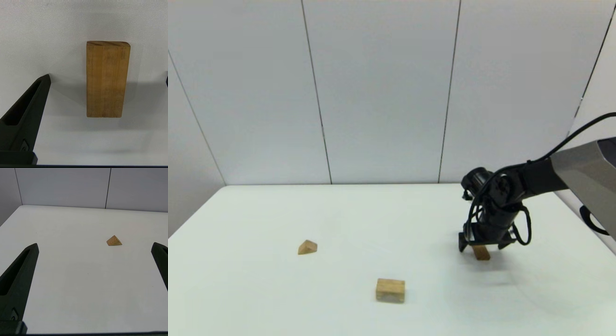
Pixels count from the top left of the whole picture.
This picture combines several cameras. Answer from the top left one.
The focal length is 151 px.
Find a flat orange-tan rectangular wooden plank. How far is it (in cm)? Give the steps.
Position in the image: (108, 79)
Edges: (86, 79), (126, 79)
Size in pixels = 126 - 86 = 40 px
True size ~ 3.6 cm
Depth = focal length * true size / size in pixels = 151 * 3.6 / 40 = 13.6 cm
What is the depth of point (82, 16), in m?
0.13
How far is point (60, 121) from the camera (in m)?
0.18
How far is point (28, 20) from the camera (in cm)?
13.2
